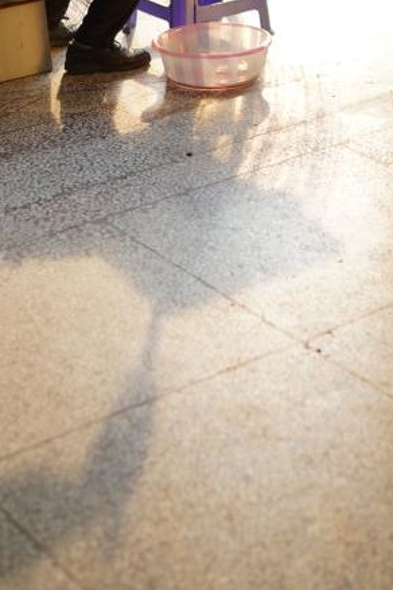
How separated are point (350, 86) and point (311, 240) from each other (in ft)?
4.14

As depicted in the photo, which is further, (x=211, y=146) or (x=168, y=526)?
(x=211, y=146)

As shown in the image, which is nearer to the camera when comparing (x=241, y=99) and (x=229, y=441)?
(x=229, y=441)

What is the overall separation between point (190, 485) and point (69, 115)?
2166mm

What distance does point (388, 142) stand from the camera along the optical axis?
4606mm

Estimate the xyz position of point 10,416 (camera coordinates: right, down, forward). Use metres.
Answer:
(-0.41, 0.27, 3.19)

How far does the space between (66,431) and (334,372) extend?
2.10 feet

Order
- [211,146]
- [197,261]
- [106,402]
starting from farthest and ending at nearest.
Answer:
[211,146] → [197,261] → [106,402]

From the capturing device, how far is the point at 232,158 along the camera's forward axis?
4486 mm

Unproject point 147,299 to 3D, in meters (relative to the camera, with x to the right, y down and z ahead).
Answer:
(-0.12, 0.01, 3.67)

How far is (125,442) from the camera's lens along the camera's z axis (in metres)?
3.10

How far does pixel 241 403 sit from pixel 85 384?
0.36 meters

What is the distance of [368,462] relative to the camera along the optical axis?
3029 mm

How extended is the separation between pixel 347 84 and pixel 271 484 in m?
2.44

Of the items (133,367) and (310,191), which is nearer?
(133,367)

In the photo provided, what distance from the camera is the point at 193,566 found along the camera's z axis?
8.97 feet

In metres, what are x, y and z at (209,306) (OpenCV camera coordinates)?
(0.03, 0.03, 3.63)

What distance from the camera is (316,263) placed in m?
3.85

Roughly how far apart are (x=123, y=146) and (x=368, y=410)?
1665 millimetres

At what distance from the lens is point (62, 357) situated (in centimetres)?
343

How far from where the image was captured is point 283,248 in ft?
12.9

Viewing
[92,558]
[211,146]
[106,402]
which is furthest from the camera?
[211,146]

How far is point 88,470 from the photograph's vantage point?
9.87 ft
